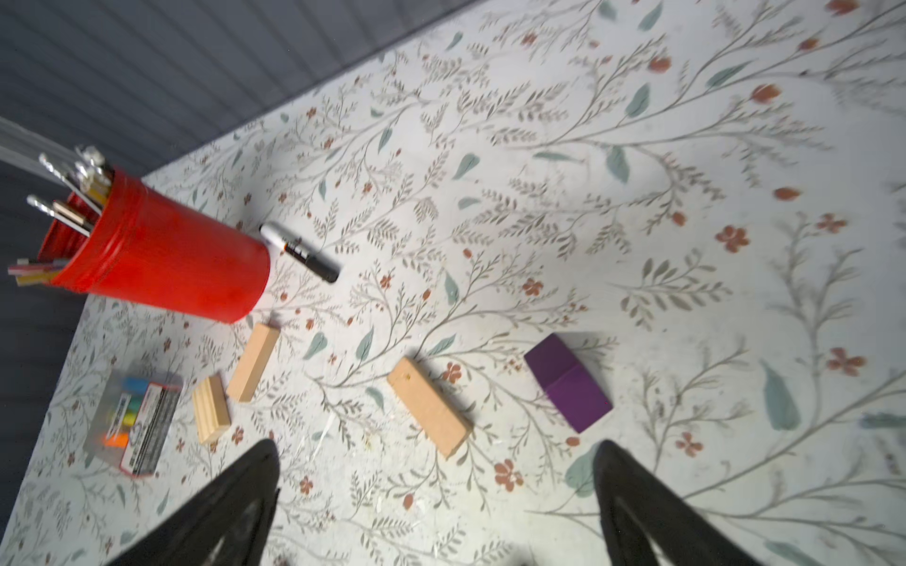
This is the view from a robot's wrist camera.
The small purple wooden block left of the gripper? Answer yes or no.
No.

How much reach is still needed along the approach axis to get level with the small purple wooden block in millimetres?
84 millimeters.

